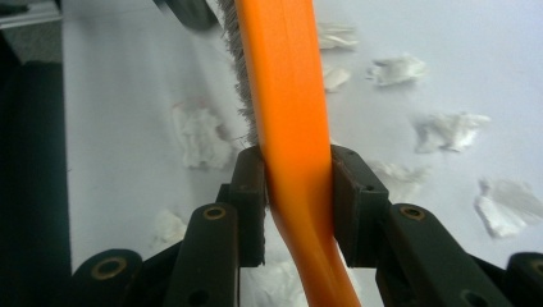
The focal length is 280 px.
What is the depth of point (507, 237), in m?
0.205
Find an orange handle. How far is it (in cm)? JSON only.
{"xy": [278, 28], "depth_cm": 8.1}
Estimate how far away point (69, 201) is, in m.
0.198
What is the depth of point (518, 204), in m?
0.214
